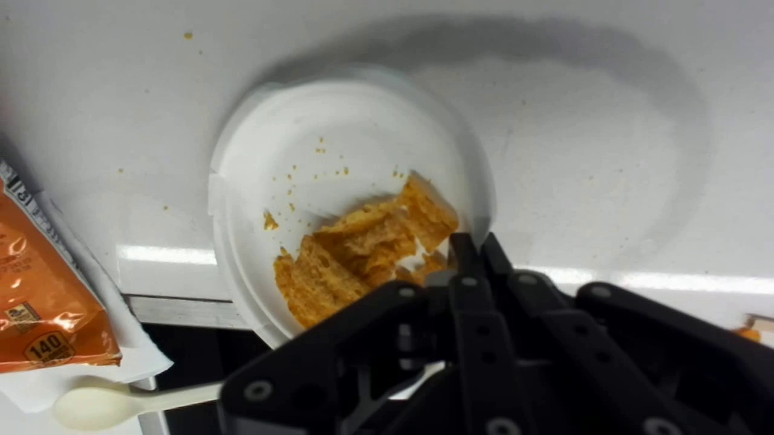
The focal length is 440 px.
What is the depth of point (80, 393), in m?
0.275
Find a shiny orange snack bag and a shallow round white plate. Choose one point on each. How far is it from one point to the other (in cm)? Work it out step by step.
Shiny orange snack bag: at (55, 322), depth ≈ 23.6 cm
Shallow round white plate: at (329, 136), depth ≈ 18.3 cm
Gap in the image plane ≈ 17.7 cm
Depth gap = 23.6 − 18.3 = 5.3 cm
Distance = √(gap in the image plane² + depth gap²) = √(17.7² + 5.3²) = 18.5 cm
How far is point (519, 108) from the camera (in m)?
0.191
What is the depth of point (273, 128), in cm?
18.3
